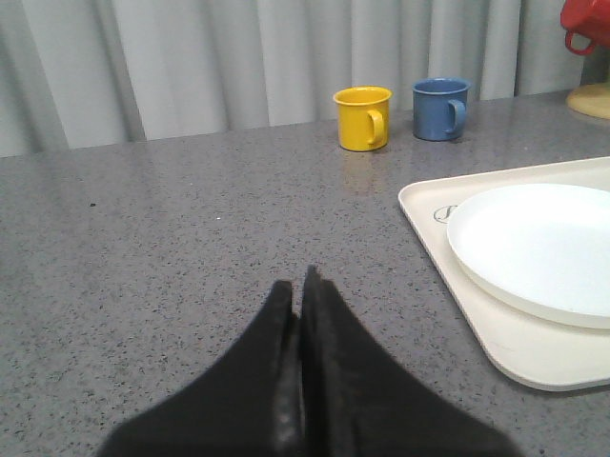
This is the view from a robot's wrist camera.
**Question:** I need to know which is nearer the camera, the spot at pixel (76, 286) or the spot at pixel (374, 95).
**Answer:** The spot at pixel (76, 286).

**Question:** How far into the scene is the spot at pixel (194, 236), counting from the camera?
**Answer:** Approx. 470 mm.

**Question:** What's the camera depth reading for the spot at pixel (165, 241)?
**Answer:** Approx. 468 mm.

